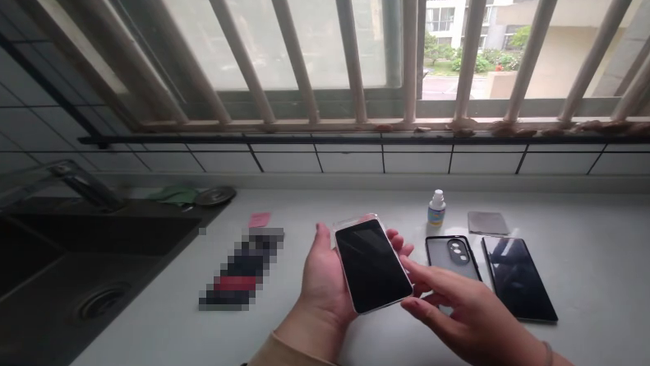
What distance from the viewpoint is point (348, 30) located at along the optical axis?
0.40 m

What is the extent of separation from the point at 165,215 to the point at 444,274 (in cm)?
63.1

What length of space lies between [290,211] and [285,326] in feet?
1.11

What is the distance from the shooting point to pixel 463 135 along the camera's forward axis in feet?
1.56

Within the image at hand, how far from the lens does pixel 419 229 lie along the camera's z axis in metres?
0.52

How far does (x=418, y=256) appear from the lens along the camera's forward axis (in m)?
0.46

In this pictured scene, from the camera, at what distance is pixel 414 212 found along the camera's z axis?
55.0 centimetres

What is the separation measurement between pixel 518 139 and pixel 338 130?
376 mm

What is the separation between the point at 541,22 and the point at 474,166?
364 mm

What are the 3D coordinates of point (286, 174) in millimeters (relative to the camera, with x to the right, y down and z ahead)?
(-90, -29, 681)

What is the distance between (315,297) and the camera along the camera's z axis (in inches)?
13.13

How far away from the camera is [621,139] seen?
15.43 inches

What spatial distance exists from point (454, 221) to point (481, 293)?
27.1 cm

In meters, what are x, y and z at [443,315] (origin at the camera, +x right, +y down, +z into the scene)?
(0.121, 0.180, 0.269)

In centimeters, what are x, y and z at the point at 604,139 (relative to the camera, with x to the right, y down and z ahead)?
(54.3, -10.8, 40.1)

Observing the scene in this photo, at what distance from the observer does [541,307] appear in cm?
33.9

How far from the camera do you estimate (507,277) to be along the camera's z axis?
0.39 metres
